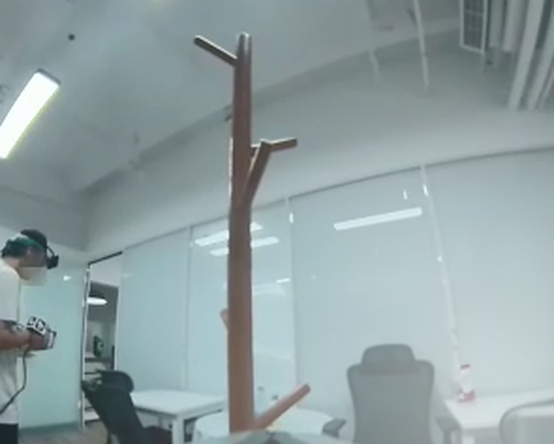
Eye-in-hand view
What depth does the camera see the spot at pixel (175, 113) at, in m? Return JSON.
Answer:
{"result_m": 2.89}
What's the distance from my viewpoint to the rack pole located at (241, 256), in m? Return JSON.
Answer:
{"result_m": 0.36}
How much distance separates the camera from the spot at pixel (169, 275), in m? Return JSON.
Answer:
{"result_m": 2.76}
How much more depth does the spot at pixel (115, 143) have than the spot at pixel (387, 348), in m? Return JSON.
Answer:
{"result_m": 1.60}
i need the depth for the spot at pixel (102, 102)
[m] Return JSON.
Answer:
{"result_m": 2.60}
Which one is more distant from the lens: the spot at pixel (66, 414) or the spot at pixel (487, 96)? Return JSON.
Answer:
{"result": "spot at pixel (66, 414)"}
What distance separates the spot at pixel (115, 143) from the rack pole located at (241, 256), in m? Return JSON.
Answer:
{"result_m": 3.50}
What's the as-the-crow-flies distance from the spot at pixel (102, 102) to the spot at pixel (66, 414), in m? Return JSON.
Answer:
{"result_m": 3.89}
